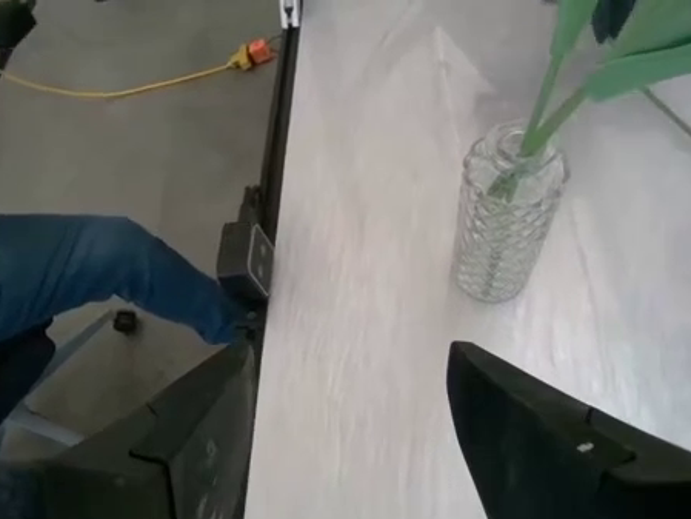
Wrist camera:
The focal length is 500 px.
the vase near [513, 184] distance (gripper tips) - 197mm
